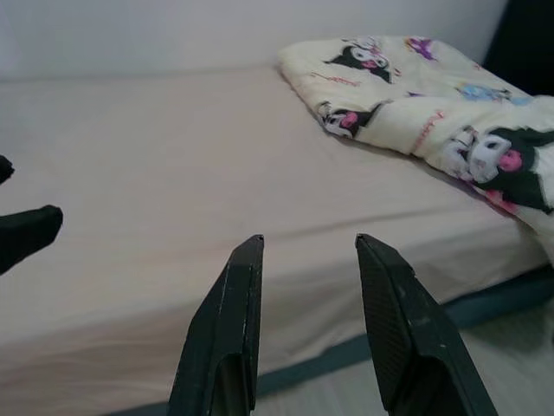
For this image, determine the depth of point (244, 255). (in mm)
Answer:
97 millimetres
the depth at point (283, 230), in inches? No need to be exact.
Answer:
24 inches
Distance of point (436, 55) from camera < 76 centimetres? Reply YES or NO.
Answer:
NO
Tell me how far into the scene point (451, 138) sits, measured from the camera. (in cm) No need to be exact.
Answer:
70 centimetres
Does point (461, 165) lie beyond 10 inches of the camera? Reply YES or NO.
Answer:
YES
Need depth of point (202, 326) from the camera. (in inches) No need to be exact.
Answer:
3 inches
